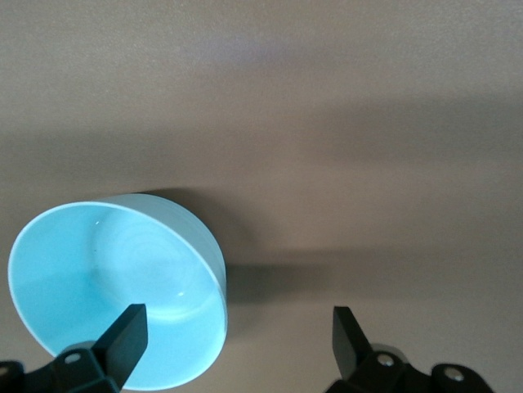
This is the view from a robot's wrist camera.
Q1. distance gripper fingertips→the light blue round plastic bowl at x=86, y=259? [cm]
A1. 11.5

